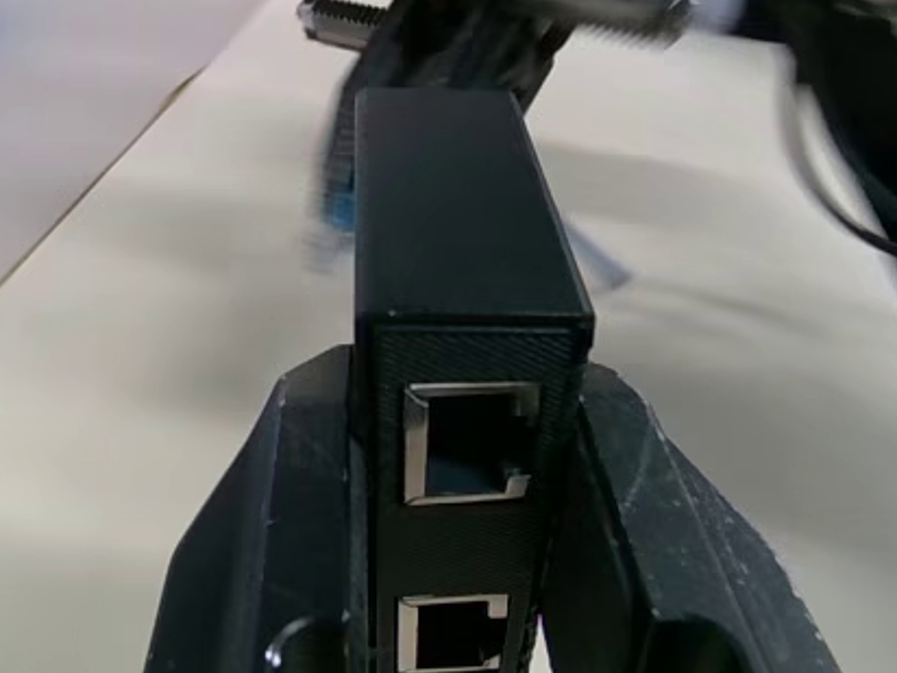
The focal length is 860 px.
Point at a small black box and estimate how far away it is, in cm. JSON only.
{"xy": [477, 323], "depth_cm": 6.8}
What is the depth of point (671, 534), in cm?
6.4
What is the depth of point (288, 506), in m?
0.07
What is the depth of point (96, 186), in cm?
39.8
